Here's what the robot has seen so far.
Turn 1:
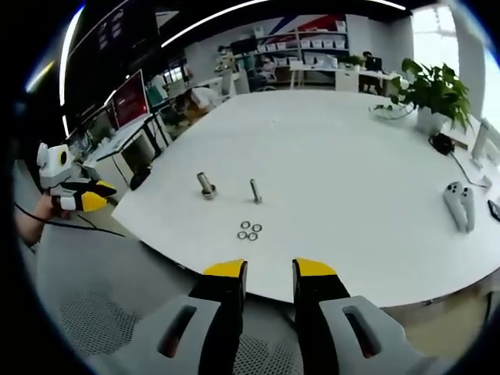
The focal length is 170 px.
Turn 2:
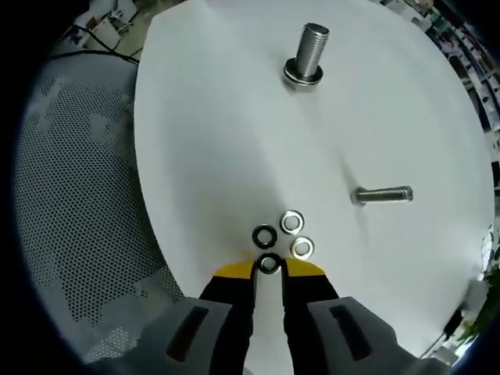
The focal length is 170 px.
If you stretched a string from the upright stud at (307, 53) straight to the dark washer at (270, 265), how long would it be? Close to 16.9 centimeters.
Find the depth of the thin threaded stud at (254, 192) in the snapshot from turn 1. 32.6 centimeters from the camera.
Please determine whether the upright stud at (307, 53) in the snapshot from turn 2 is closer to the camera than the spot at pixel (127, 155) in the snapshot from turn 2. Yes
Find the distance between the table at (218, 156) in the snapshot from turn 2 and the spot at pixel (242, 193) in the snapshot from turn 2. Somewhere around 3.6 centimeters.
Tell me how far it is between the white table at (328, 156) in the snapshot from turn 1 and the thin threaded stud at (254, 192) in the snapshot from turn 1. Roughly 23.3 centimeters.
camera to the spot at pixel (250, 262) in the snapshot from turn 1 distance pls 25.6 centimeters, roughly.
